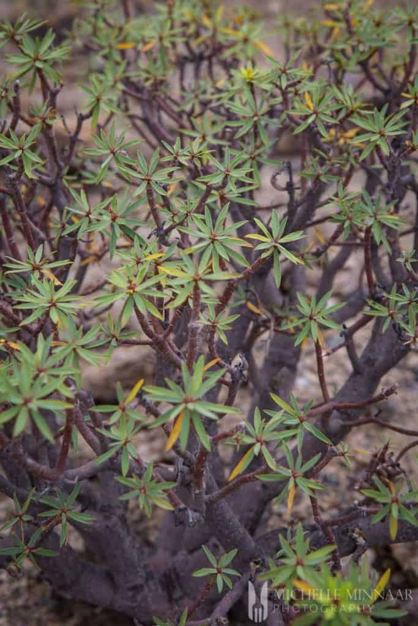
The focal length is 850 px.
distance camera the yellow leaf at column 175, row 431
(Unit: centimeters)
From the lens, the yellow leaf at column 175, row 431 is about 78.5 centimeters away.

